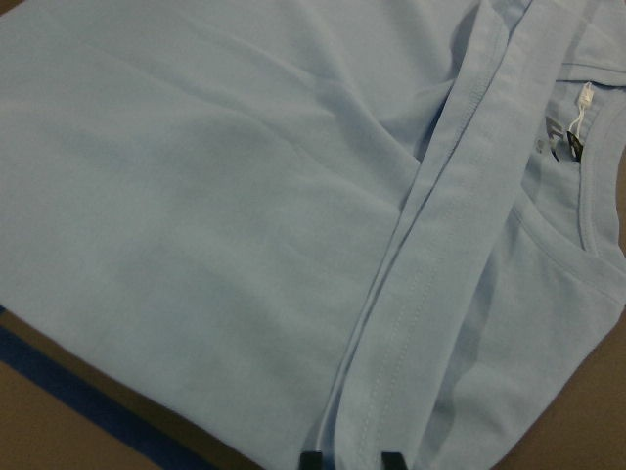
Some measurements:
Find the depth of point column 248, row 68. 268mm
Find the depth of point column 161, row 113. 240mm
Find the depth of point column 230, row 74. 262mm
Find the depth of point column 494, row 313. 219mm
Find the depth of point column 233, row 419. 175mm
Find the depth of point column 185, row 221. 212mm
